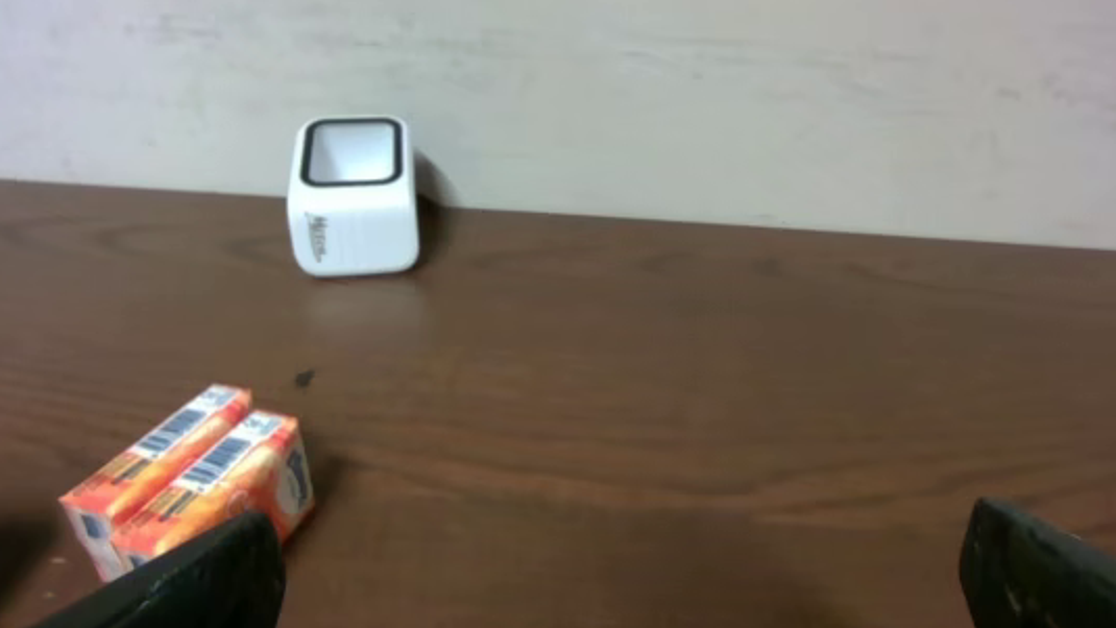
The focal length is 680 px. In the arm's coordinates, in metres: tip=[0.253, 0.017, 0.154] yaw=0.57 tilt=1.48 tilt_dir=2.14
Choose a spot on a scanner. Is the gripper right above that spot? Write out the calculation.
Scanner: pixel (355, 195)
Where the gripper would land: below the picture
Offset right in the picture ≈ -0.179 m
Offset up in the picture ≈ 0.392 m
Picture right, in the arm's axes = (cos(yaw), sin(yaw)) = (cos(0.57), sin(0.57)) = (0.842, 0.540)
Picture up, in the arm's axes = (-sin(yaw), cos(yaw)) = (-0.540, 0.842)
Move = offset right × picture right + offset up × picture up = -0.179 × (0.842, 0.540) + 0.392 × (-0.540, 0.842) = (-0.362, 0.233) m
Target = tip + move = (0.253, 0.017) + (-0.362, 0.233) = (-0.109, 0.250) m
Length of the move = √((-0.362)² + 0.233²) = 0.431 m
Lined up (within 0.02 m)? 0.431 ≥ 0.02, so no
